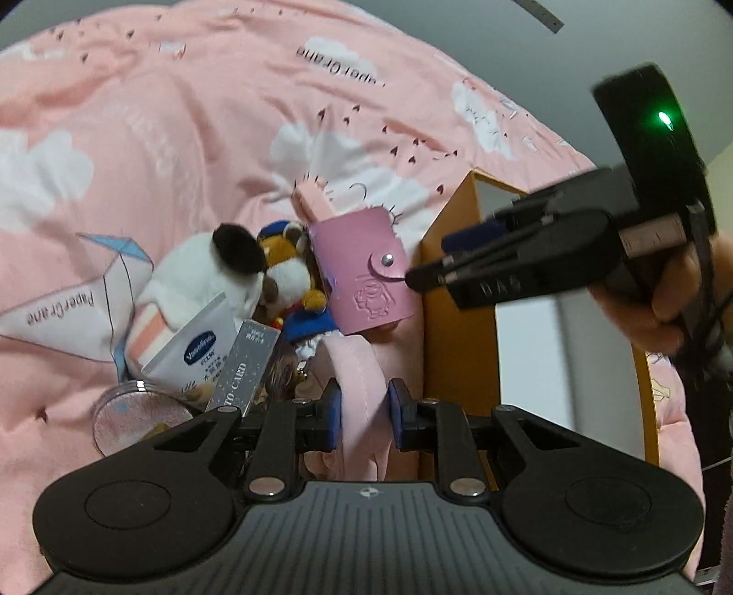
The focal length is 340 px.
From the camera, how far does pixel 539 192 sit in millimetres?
210

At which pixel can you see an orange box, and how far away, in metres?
[454, 330], 0.274 metres

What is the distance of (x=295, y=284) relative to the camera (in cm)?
24.2

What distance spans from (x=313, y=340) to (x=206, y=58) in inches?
16.02

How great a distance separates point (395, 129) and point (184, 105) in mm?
307

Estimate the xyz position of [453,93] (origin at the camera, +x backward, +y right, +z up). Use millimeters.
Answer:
(-641, 191, 470)

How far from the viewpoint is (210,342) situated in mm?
167

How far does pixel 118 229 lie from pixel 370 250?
0.202 m

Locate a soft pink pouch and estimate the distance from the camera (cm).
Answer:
[362, 394], 13.1 cm

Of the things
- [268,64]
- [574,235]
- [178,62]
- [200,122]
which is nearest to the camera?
[574,235]

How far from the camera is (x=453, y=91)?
0.644 metres

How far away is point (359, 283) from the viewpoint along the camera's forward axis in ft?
0.958

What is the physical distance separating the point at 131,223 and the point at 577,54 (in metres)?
2.284

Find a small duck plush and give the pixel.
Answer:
(293, 279)

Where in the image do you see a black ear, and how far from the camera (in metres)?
(237, 249), 0.192 metres

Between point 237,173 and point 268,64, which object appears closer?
point 237,173

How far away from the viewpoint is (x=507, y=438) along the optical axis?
7.9 centimetres

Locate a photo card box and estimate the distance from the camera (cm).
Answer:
[248,371], 17.4 cm

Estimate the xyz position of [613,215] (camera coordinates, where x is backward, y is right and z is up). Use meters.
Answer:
(-0.119, 0.108, 0.039)

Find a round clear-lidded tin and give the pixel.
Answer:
[133,412]

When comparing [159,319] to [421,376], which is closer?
[159,319]

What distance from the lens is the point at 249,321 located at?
18.6 cm

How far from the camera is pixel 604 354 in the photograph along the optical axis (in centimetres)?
32.8
